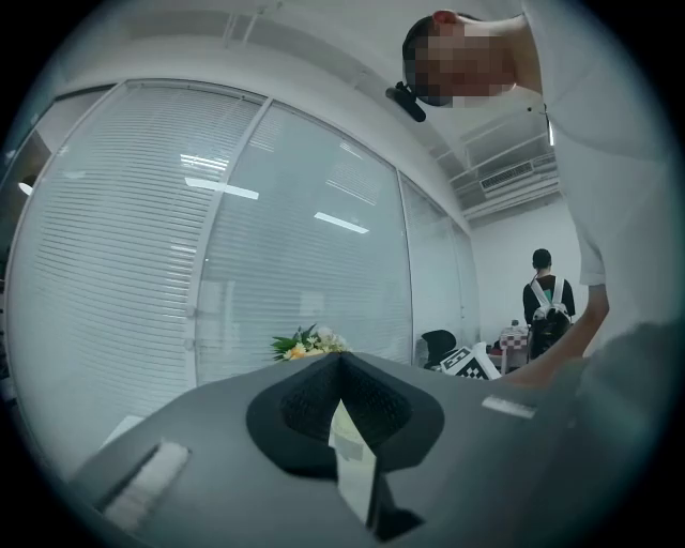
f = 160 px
[INFO] the spot at pixel [397, 166] depth from viewpoint: 1.248 meters
[INFO] point-to-point distance the spot at pixel [265, 203]–the spot at pixel [269, 164]: 0.213 meters
[INFO] the spot at pixel [461, 164] z-depth: 2.007 meters
[INFO] the spot at pixel [456, 303] z distance from camera: 1.485 meters
